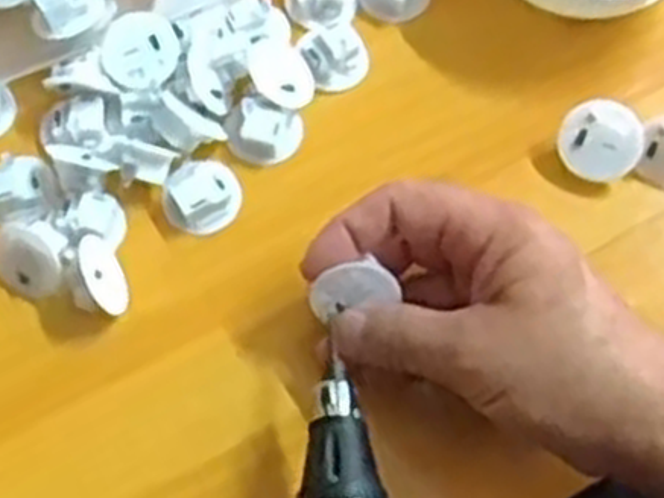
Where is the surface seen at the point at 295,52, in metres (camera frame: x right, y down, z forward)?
(-0.016, -0.087, 0.516)

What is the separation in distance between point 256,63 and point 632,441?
218 mm

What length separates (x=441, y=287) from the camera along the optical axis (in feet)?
1.50

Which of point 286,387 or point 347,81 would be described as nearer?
point 286,387

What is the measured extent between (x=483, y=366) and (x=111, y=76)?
20.5 centimetres

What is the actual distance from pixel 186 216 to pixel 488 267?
5.17 inches

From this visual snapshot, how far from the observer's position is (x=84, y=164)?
47.4 centimetres

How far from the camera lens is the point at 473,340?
1.327 ft

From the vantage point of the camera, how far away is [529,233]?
1.377ft

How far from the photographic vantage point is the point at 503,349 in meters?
0.40

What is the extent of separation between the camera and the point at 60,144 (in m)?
0.49

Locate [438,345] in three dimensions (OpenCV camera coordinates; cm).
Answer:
(3.5, 3.2, 41.4)

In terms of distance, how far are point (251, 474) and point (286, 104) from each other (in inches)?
6.10

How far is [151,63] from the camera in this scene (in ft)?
1.63

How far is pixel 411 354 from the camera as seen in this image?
42.2 cm

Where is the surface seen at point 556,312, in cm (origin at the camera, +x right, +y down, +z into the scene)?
(7.3, 2.0, 40.4)

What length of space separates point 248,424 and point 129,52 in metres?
0.17

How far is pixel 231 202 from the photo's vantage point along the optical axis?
0.49 meters

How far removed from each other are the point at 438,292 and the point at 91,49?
0.587 ft
